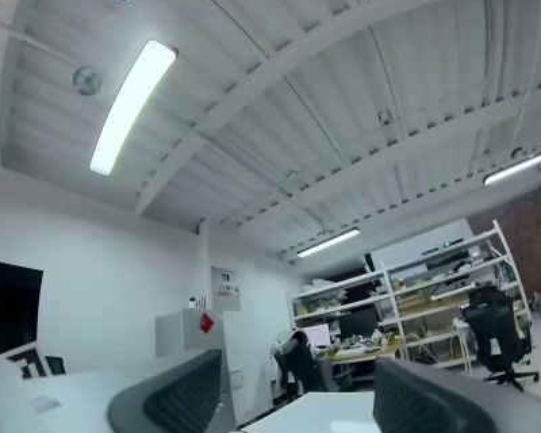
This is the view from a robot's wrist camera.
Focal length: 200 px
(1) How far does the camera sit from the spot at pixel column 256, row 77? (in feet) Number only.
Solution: 6
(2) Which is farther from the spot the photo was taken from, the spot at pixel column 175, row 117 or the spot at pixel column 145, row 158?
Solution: spot at pixel column 145, row 158
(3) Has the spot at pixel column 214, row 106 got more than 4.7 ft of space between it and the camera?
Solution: Yes
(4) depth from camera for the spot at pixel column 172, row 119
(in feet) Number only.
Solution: 7
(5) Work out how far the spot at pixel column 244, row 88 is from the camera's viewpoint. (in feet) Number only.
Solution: 6
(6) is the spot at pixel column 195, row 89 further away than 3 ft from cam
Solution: Yes
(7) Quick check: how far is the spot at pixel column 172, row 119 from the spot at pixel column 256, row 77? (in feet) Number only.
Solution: 3
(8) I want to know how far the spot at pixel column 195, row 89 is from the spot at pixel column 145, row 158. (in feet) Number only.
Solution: 3
